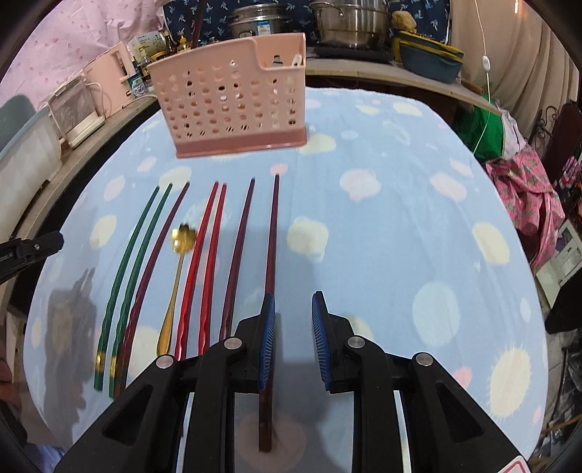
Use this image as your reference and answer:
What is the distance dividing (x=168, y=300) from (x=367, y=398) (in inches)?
6.44

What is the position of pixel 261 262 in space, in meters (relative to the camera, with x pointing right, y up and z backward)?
(-0.024, -0.014, -0.173)

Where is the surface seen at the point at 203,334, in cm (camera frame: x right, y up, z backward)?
(-6.3, -6.3, -14.2)

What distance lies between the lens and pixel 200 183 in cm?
23.4

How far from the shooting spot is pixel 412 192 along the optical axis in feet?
0.67

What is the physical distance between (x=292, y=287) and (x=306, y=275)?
0.54 inches

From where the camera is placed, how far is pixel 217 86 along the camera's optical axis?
192 millimetres

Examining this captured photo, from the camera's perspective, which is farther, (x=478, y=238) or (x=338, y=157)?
(x=338, y=157)

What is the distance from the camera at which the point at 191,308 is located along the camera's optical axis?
155mm

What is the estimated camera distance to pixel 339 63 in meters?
0.51

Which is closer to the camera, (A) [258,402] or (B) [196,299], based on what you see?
(A) [258,402]

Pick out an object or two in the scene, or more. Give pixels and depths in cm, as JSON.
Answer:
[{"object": "pink perforated utensil basket", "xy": [232, 102], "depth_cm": 21.2}, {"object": "gold spoon", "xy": [182, 237], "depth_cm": 18.1}, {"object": "tablecloth", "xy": [400, 218], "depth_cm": 18.6}]

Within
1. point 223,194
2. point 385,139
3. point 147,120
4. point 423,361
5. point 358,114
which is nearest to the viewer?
point 423,361

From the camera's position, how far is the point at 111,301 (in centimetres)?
15.9

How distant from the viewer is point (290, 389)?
121mm

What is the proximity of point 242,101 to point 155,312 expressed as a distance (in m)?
0.23

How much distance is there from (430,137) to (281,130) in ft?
0.77

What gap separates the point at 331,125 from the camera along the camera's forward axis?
0.29m
